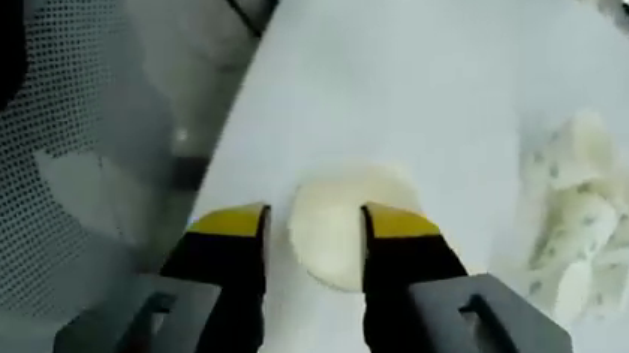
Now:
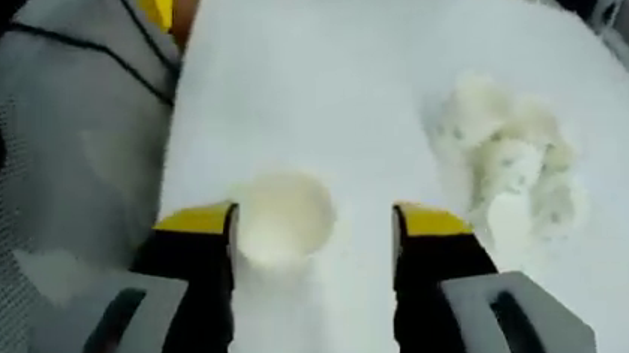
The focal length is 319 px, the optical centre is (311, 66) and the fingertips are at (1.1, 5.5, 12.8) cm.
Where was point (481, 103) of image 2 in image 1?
[588, 147]
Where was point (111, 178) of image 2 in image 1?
[170, 93]
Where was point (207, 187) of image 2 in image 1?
[275, 154]
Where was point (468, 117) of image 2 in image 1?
[571, 157]
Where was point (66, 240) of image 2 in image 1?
[103, 146]
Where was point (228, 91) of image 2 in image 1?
[328, 39]
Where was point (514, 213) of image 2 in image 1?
[578, 284]
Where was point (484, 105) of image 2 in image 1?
[590, 150]
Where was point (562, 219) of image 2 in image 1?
[604, 301]
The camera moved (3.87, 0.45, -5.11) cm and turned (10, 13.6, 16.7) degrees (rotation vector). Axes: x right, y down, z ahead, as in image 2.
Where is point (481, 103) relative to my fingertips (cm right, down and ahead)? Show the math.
In image 1: (588, 147)
Lens distortion: too large to triangulate
Depth ~ 29.4 cm
Right of the camera ~ 17.5 cm
Down from the camera ~ 3.9 cm
Offset = (right, down, depth) - fingertips = (17.5, 3.9, 29.4) - (1.1, 5.5, 12.8) = (16.4, -1.6, 16.6) cm
Between the fingers? no
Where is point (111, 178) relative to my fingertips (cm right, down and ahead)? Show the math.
In image 1: (170, 93)
Lens distortion: too large to triangulate
Depth ~ 23.2 cm
Right of the camera ~ -18.0 cm
Down from the camera ~ 10.1 cm
Offset = (right, down, depth) - fingertips = (-18.0, 10.1, 23.2) - (1.1, 5.5, 12.8) = (-19.1, 4.6, 10.4) cm
Between the fingers? no
